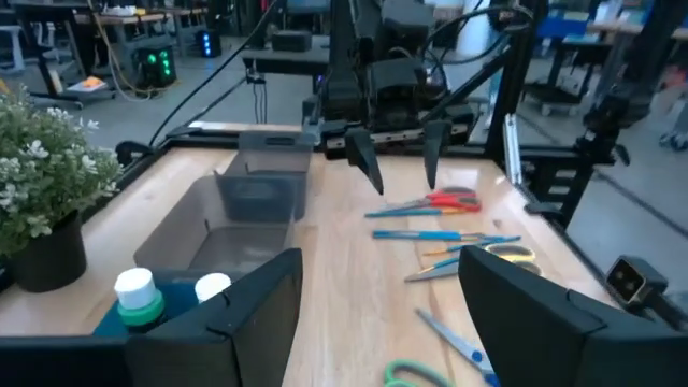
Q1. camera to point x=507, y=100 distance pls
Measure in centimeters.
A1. 71.6 cm.

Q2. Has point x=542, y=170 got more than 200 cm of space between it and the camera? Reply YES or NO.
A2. NO.

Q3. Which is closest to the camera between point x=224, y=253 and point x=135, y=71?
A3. Point x=224, y=253.

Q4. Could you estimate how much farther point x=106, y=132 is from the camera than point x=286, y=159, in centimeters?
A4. 219.7 cm.

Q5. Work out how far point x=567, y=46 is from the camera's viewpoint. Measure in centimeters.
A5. 357.8 cm.

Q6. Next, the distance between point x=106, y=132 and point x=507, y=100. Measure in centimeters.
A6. 318.8 cm.

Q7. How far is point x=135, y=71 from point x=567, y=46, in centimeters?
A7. 468.1 cm.

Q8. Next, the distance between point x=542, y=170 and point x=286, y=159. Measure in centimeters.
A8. 57.2 cm.

